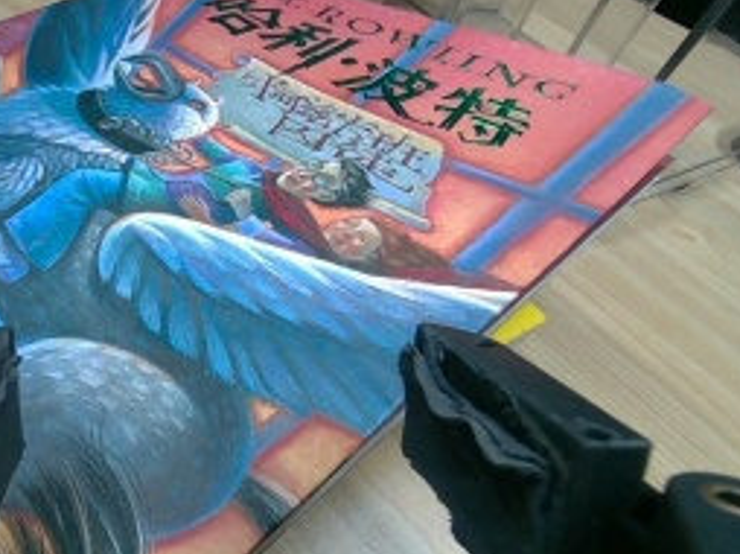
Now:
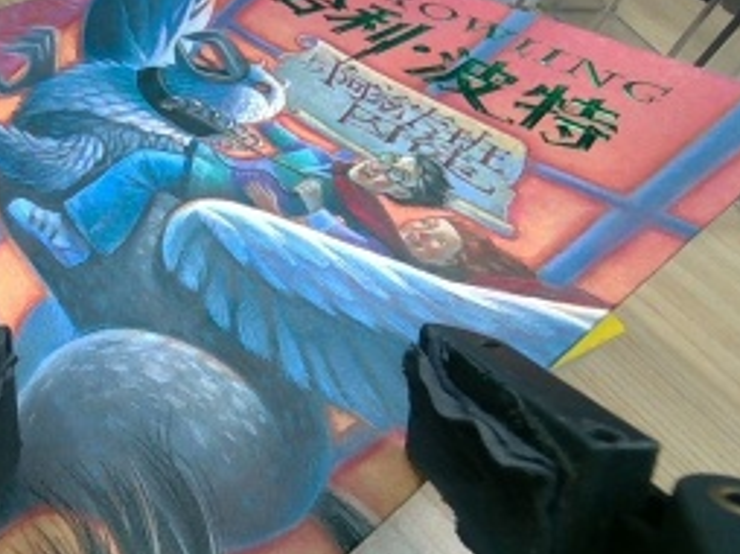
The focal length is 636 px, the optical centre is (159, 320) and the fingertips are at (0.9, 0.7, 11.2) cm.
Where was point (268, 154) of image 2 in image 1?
[201, 167]
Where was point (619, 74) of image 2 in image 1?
[531, 75]
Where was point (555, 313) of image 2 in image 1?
[466, 298]
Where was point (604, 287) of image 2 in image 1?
[513, 271]
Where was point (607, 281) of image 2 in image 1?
[516, 266]
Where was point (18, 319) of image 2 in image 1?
out of view
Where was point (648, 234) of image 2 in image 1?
[554, 221]
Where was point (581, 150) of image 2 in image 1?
[495, 146]
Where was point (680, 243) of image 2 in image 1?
[586, 228]
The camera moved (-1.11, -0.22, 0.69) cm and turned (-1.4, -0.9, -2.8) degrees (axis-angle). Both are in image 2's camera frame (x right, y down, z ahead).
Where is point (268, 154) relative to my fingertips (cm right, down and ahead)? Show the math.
In image 1: (201, 167)
Lens distortion: small
Without the rotation = (201, 167) rotated by (1.4, 0.9, 2.8) degrees = (219, 153)
Disparity in x = 219 - 268 = -49 px
Pixels from centre = 219 - 159 = 60 px
Depth = (focal length × move right - pixels from centre × move ahead) / disparity = (636 × (-1.11) - 60 × 0.69) / (-49) = (-705.96 - 41.4) / (-49) = -747.36 / (-49) = 15.3 cm
Right of the camera = (x - centre x) × depth / focal length = (268 - 159) × 15.3 / 636 = 2.6 cm
Down from the camera = (y - centre y) × depth / focal length = (154 - 320) × 15.3 / 636 = -4.0 cm
From the fingertips = (right, down, depth) - fingertips = (2.6, -4.0, 15.3) - (0.9, 0.7, 11.2) = (1.7, -4.7, 4.1) cm
Between the fingers? no
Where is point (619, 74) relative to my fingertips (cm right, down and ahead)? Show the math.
In image 1: (531, 75)
Lens distortion: small
Without the rotation = (531, 75) rotated by (1.4, 0.9, 2.8) degrees = (560, 74)
Disparity in x = 560 - 619 = -59 px
Pixels from centre = 560 - 159 = 401 px
Depth = (focal length × move right - pixels from centre × move ahead) / disparity = (636 × (-1.11) - 401 × 0.69) / (-59) = (-705.96 - 276.69) / (-59) = -982.65 / (-59) = 16.7 cm
Right of the camera = (x - centre x) × depth / focal length = (619 - 159) × 16.7 / 636 = 12.1 cm
Down from the camera = (y - centre y) × depth / focal length = (74 - 320) × 16.7 / 636 = -6.5 cm
From the fingertips = (right, down, depth) - fingertips = (12.1, -6.5, 16.7) - (0.9, 0.7, 11.2) = (11.2, -7.2, 5.5) cm
Between the fingers? no
